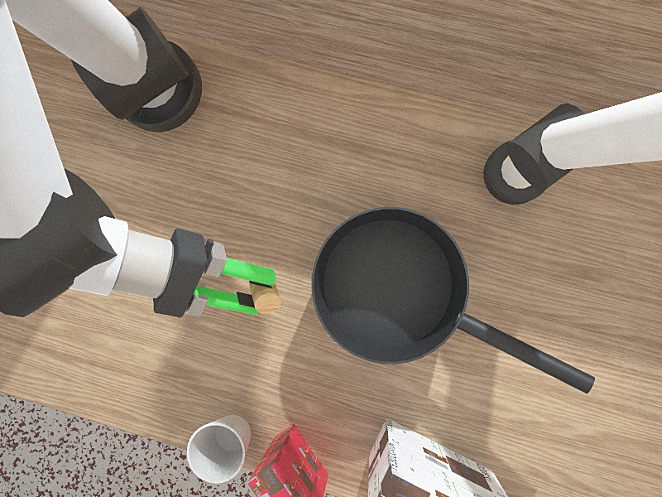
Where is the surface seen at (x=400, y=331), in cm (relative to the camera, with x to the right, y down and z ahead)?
(10.1, 12.2, 79.8)

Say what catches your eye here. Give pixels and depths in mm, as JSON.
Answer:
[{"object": "cup", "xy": [219, 449], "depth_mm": 803}, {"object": "pot", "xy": [406, 293], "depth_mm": 800}, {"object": "box", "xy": [289, 469], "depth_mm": 673}, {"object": "cylinder", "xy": [266, 298], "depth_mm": 630}]

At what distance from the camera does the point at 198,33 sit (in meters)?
1.094

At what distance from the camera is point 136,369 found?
2.723 ft

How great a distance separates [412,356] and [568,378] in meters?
0.185

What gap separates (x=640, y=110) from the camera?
0.420 m

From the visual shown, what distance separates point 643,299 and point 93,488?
149.1 cm

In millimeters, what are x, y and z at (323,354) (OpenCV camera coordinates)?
(-10, 158, 809)

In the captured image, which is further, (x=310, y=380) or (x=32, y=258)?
(x=310, y=380)

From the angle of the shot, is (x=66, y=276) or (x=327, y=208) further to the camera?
(x=327, y=208)

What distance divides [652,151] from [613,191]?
404mm

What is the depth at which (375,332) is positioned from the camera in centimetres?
80.1

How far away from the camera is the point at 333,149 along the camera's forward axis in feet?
2.699

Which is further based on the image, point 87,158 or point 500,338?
point 87,158

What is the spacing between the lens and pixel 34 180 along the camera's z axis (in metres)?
0.470

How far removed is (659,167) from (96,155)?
0.843 m

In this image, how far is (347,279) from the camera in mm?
808

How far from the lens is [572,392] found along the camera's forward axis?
0.780 m
